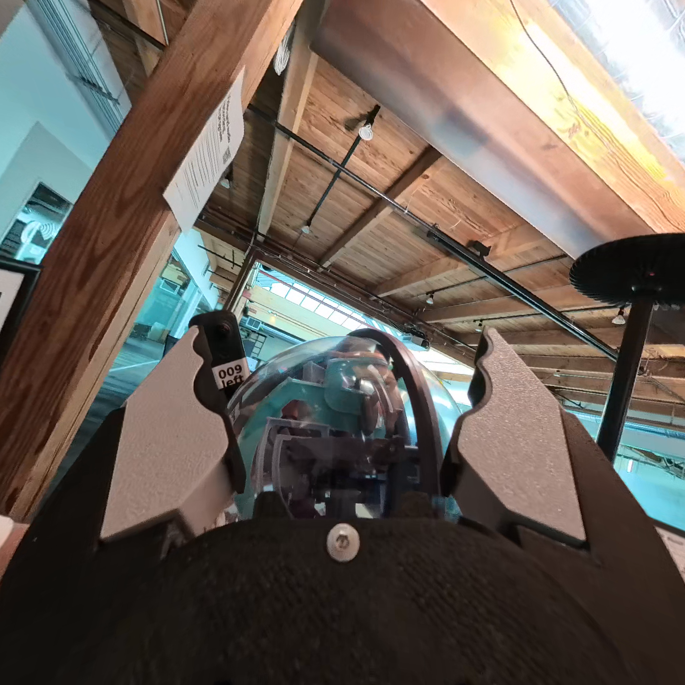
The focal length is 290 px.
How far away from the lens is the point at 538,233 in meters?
2.734

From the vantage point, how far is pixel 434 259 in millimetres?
4270

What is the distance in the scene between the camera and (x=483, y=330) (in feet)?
0.391

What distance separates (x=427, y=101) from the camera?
1277 mm

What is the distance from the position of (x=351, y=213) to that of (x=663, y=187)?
303.7 cm

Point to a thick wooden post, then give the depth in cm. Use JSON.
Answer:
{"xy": [92, 259], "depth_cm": 68.5}

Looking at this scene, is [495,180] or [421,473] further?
[495,180]

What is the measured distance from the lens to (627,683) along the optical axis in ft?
0.124

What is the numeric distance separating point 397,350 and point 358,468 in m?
0.063

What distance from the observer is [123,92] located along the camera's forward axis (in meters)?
3.225

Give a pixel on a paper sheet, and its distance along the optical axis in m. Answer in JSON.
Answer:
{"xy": [207, 152], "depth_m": 0.813}

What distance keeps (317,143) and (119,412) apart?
11.891 feet

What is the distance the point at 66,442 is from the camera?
0.766 meters

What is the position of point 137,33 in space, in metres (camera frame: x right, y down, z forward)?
(-1.503, -2.260, 2.103)

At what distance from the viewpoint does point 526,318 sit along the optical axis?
485.5cm

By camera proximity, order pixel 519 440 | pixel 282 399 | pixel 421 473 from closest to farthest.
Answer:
1. pixel 519 440
2. pixel 421 473
3. pixel 282 399

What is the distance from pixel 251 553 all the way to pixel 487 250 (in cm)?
372.7

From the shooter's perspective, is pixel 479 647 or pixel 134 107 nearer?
pixel 479 647

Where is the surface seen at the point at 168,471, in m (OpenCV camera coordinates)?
(-0.039, 0.029, 0.065)
